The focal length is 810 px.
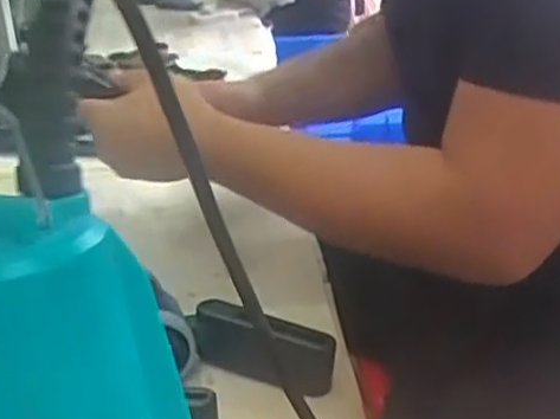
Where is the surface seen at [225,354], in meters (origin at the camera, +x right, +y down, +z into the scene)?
(-0.038, 0.102, 0.561)

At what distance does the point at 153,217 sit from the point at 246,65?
83.9 cm

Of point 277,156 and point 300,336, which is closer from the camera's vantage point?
point 300,336

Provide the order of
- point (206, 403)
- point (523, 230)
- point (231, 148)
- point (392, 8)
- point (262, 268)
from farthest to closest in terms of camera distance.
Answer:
point (392, 8), point (262, 268), point (231, 148), point (523, 230), point (206, 403)

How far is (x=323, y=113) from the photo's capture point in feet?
2.869

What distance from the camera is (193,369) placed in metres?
0.563

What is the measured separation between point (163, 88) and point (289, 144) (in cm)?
40.2

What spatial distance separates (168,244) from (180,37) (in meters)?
0.833

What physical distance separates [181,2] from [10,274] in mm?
1731

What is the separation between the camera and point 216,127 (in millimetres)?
614

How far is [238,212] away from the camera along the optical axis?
0.739 metres

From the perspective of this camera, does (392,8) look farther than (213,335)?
Yes

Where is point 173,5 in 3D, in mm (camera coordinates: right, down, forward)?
(-231, -442, 1782)

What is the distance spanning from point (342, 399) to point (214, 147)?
209 millimetres

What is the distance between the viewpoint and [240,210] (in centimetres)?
73.7

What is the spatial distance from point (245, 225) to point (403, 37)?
25.7 cm

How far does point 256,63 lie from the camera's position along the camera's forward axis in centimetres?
158.0

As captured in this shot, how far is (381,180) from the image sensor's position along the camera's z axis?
56.6 cm

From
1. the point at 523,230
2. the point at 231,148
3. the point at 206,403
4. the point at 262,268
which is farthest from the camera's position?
the point at 262,268

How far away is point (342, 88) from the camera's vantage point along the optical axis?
85.9 centimetres

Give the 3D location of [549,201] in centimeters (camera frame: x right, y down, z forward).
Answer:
(17.3, -0.5, 51.7)

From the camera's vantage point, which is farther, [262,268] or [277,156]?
[262,268]

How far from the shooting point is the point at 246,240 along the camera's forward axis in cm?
72.6
